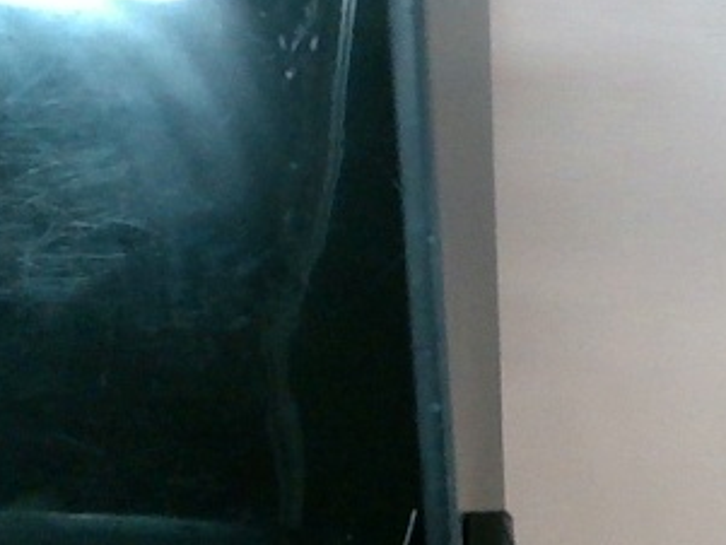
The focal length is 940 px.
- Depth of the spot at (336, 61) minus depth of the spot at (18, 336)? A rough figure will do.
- Approx. -4 centimeters
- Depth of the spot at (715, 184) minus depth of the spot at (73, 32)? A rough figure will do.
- Approx. 7 centimeters
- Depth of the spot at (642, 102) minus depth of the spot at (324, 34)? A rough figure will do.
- Approx. 8 centimeters
